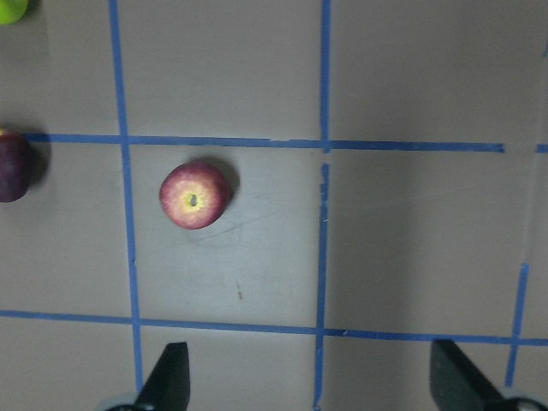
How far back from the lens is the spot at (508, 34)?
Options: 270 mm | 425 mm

425 mm

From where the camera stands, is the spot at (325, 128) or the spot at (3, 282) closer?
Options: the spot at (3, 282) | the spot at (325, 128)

the spot at (325, 128)

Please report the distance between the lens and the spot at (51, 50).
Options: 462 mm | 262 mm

462 mm

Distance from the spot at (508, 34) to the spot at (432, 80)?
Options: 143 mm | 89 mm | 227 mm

89 mm

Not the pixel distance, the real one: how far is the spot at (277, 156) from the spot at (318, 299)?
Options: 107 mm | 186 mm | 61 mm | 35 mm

186 mm

